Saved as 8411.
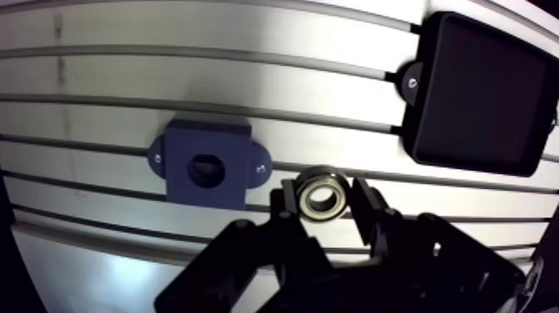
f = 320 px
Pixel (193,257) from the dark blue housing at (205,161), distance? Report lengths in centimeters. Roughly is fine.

13 cm.

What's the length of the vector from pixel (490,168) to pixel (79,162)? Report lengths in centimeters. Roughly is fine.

46 cm.

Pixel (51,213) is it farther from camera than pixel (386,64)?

Yes.

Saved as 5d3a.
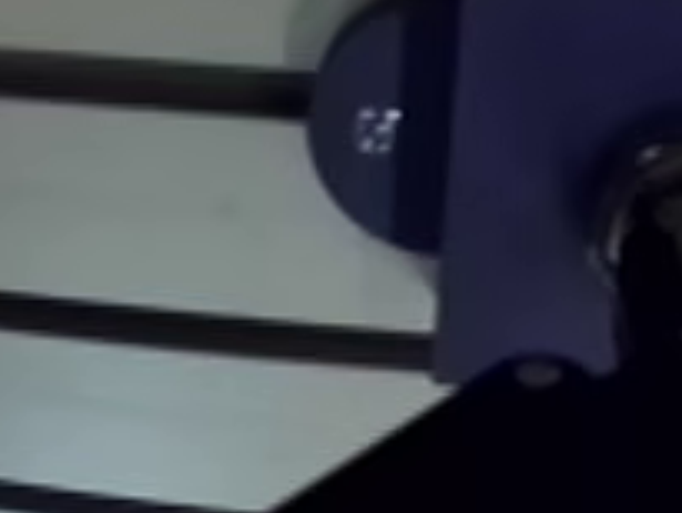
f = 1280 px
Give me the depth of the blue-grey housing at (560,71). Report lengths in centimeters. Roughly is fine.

17 cm.

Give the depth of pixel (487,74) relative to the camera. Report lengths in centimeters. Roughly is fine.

18 cm.

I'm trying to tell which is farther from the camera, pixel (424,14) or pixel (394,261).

Pixel (394,261).

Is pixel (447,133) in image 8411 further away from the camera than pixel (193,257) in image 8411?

No.

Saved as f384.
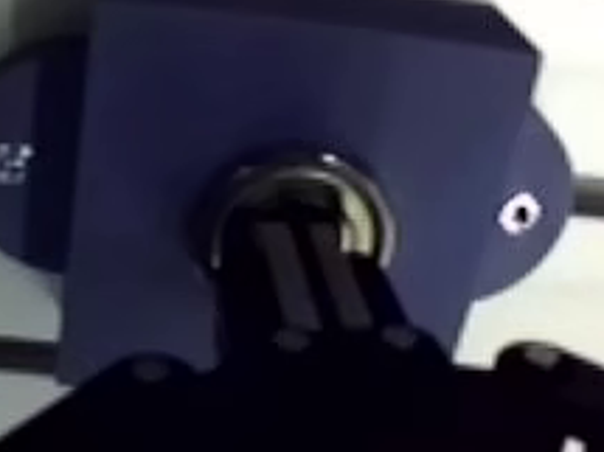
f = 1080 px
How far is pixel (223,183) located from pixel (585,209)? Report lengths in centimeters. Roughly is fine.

9 cm.

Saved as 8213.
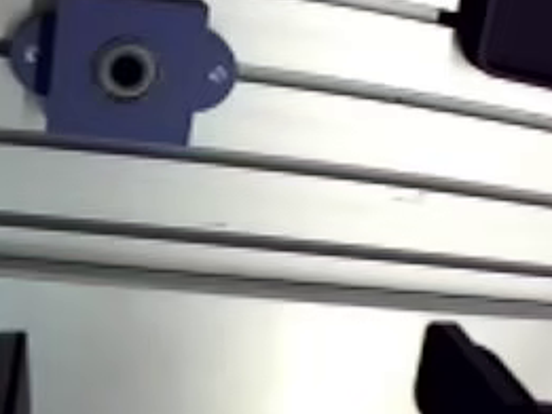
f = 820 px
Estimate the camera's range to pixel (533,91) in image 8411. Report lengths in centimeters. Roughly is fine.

27 cm.

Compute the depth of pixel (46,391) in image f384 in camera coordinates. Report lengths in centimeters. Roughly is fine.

23 cm.

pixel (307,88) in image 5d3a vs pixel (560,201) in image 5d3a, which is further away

Pixel (307,88) in image 5d3a.

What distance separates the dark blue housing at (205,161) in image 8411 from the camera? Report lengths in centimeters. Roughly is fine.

29 cm.

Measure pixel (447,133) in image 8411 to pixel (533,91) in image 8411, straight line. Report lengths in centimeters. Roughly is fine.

14 cm.

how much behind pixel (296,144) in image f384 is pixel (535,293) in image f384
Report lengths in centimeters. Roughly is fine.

6 cm.

